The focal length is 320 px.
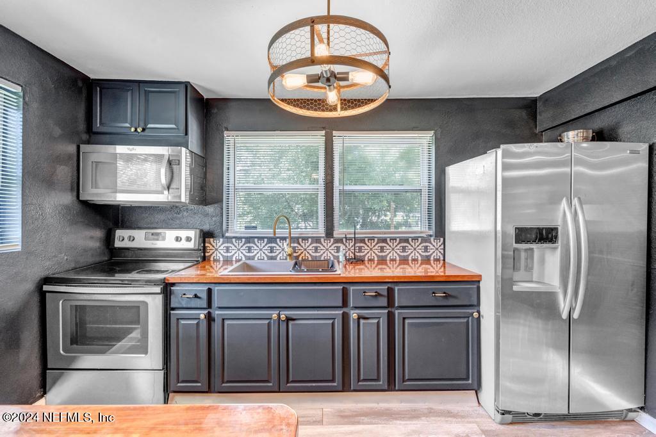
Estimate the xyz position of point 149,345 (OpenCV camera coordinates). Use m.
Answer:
(-1.14, 0.81, 2.06)

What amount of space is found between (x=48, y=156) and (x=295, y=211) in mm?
1744

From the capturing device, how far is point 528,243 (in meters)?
1.93

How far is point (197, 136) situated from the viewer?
2.62 meters

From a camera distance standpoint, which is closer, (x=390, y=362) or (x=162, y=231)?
(x=390, y=362)

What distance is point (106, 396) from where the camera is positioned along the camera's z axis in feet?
6.67

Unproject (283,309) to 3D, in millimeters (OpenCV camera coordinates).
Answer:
(-298, 607, 2152)

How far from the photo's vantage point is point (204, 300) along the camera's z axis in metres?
2.12

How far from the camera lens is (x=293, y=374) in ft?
7.06

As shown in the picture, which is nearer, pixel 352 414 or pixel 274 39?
pixel 274 39

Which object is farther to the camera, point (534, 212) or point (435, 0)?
point (534, 212)

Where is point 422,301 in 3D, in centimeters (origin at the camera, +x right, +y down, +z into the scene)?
(64, 56, 216)

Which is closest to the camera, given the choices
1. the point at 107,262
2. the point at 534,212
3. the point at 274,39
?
the point at 274,39

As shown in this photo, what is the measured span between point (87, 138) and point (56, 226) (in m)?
0.71

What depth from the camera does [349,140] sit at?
2.84 metres

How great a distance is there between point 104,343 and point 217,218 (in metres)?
1.21

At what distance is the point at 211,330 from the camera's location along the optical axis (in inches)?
84.4

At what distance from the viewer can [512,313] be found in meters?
1.96

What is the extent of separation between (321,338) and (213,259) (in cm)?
126

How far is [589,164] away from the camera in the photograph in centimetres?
191

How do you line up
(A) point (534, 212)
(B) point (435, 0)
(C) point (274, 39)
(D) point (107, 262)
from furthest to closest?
(D) point (107, 262), (A) point (534, 212), (B) point (435, 0), (C) point (274, 39)

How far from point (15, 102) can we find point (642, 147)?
12.2 ft

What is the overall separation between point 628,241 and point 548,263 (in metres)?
0.47
